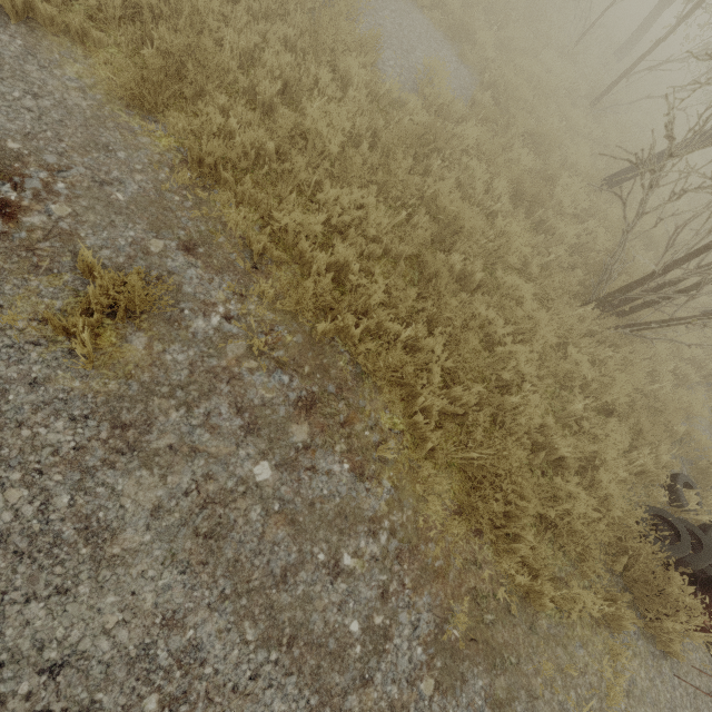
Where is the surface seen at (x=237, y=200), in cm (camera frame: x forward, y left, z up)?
(379, 126, 165)

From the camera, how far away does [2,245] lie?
270cm

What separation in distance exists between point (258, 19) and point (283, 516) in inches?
246

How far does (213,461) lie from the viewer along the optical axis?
9.27 feet

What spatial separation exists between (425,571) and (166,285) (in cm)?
338

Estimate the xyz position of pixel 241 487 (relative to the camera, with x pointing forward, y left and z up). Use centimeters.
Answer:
(285, 91, -106)

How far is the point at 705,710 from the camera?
399cm

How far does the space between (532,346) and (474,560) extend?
2571 mm

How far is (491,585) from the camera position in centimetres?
354

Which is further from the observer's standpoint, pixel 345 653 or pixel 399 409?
pixel 399 409

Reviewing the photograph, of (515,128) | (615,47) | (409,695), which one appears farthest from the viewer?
(615,47)

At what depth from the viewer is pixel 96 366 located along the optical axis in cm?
270

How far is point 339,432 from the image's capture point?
11.1ft

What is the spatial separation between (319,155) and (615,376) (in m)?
4.93

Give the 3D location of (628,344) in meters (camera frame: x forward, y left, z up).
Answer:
(5.65, -4.32, 0.19)

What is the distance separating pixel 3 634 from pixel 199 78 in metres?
4.92

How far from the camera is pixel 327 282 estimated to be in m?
3.57

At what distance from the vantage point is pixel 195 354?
3053 mm

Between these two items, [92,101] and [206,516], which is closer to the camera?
[206,516]

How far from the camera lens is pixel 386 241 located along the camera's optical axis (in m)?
4.37

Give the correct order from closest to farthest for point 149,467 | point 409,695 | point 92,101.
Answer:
point 149,467 → point 409,695 → point 92,101

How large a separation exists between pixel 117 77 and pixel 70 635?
4.87 m

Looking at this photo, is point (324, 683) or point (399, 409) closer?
point (324, 683)
